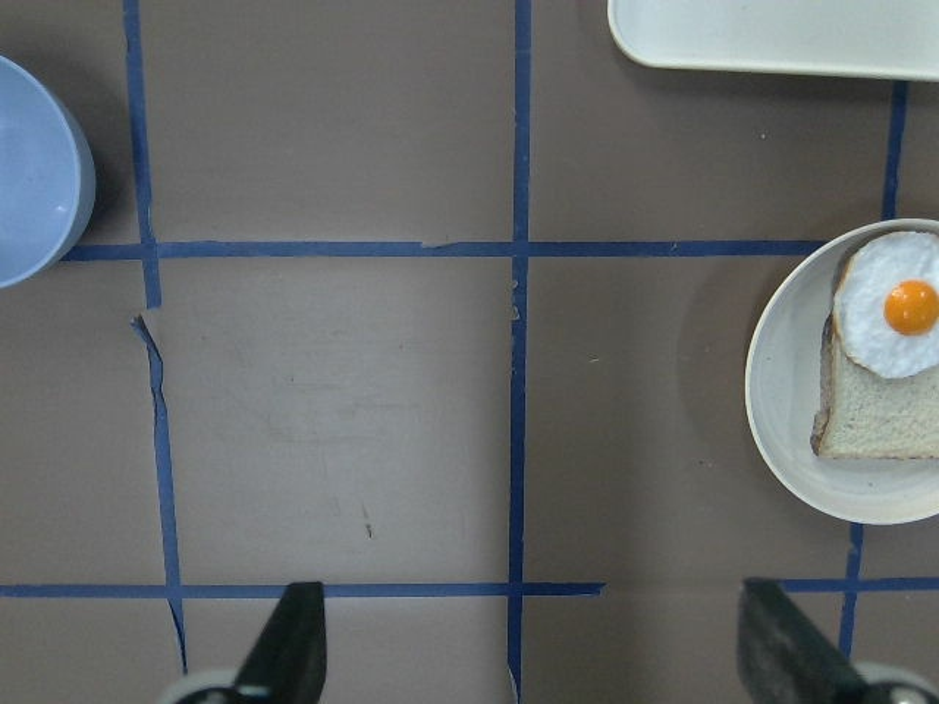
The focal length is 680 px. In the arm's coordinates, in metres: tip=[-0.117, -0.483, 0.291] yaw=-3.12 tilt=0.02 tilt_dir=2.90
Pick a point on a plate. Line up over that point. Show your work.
Plate: pixel (856, 490)
Spot straight below the gripper: (485, 387)
Gap right in the image ≈ 0.250 m
Gap up in the image ≈ -0.076 m
Image right, in the arm's axes = (cos(yaw), sin(yaw)) = (cos(-3.12), sin(-3.12)) = (-1.000, -0.022)
Image up, in the arm's axes = (-sin(yaw), cos(yaw)) = (0.022, -1.000)
Move = gap right × image right + gap up × image up = 0.250 × (-1.000, -0.022) + (-0.076) × (0.022, -1.000) = (-0.252, 0.070) m
Goal = tip + move = (-0.117, -0.483) + (-0.252, 0.070) = (-0.369, -0.413) m
Distance to move = √((-0.252)² + 0.070²) = 0.262 m
Lined up before moving (within 0.02 m)? 0.262 ≥ 0.02, so no
